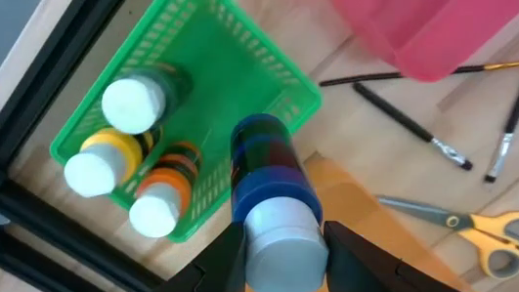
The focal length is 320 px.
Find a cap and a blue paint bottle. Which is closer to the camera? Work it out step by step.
Cap: pixel (133, 97), depth ≈ 15.5 cm
Blue paint bottle: pixel (277, 206), depth ≈ 10.2 cm
Compare the depths: 10.2 < 15.5
Answer: blue paint bottle
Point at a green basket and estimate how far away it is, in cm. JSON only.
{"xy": [198, 34], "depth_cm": 23.2}
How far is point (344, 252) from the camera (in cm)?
8.3
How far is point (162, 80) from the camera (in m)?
0.176
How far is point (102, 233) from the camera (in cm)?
30.1
